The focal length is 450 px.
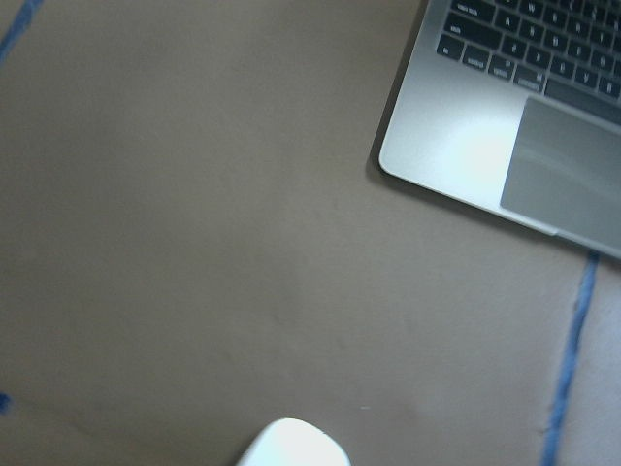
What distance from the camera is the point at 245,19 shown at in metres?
0.297

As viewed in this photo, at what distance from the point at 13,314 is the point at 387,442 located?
0.733ft

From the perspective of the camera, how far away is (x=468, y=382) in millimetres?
277

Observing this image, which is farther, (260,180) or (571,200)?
(571,200)

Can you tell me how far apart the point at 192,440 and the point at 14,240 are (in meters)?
0.151

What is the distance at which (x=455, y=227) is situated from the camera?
29.3 centimetres

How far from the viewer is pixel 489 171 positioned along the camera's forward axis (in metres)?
0.299

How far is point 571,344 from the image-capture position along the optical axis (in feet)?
0.950

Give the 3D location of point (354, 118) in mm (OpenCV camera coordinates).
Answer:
(29, -76, 296)

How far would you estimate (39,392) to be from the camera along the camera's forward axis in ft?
0.797

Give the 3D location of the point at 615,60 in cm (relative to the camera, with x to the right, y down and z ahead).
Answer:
(22.3, -12.8, 32.7)

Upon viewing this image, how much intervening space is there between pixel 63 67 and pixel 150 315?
0.527 ft

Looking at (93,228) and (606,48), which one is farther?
(606,48)

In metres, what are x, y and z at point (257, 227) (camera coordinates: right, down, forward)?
(-0.032, -0.005, 0.275)

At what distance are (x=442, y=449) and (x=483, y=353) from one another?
0.063 meters

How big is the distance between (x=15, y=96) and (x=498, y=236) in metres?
0.312

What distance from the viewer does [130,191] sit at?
26.8cm

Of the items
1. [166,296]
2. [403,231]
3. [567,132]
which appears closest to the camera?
[166,296]

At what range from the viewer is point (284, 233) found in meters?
0.276

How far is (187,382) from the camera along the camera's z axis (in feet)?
0.834

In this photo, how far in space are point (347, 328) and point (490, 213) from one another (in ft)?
0.401

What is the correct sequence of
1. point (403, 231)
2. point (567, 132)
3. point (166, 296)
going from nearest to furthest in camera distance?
point (166, 296) → point (403, 231) → point (567, 132)

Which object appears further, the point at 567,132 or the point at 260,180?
the point at 567,132
